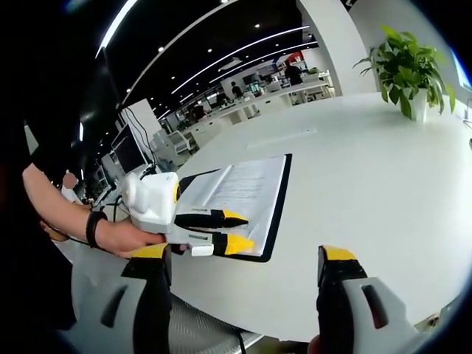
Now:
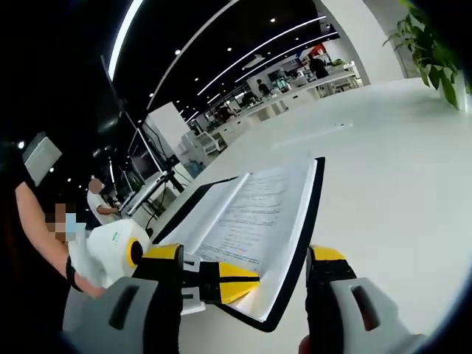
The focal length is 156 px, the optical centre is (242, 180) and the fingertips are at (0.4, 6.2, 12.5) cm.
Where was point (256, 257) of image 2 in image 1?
[245, 218]
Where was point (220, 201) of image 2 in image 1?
[208, 186]
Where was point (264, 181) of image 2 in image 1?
[246, 170]
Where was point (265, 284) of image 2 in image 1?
[255, 233]
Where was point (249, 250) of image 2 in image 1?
[239, 213]
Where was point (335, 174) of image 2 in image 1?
[302, 170]
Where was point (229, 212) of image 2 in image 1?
[219, 192]
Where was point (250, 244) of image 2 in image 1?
[239, 210]
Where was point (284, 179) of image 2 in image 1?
[262, 169]
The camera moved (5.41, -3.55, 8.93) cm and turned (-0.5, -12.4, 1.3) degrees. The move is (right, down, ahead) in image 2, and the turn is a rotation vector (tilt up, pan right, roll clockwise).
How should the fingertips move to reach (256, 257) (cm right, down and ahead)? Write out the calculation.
Same point in image 1: (245, 218)
Lens distortion: too large to triangulate
Depth ≈ 18.6 cm
Right of the camera ≈ 1.8 cm
Down from the camera ≈ 10.0 cm
Offset = (right, down, depth) - fingertips = (1.8, 10.0, 18.6) - (0.4, 6.2, 12.5) = (1.4, 3.8, 6.1) cm
Is that point where the fingertips would close? no
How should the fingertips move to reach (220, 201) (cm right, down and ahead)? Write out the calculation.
Same point in image 1: (208, 186)
Lens distortion: small
With the camera's turn undone = (208, 186) rotated by (0.5, 12.4, -1.3) degrees = (242, 185)
Shift in x = 242 - 220 = 22 px
Pixels from centre = 242 - 242 = 0 px
Depth = (focal length × move right - pixels from centre × move ahead) / shift = (156 × 5.41 - 0 × 8.93) / 22 = (843.96 - 0) / 22 = 843.96 / 22 = 38.4 cm
Right of the camera ≈ -5.6 cm
Down from the camera ≈ 5.2 cm
Offset = (right, down, depth) - fingertips = (-5.6, 5.2, 38.4) - (0.4, 6.2, 12.5) = (-6.0, -1.0, 25.9) cm
Is that point where the fingertips would close? no
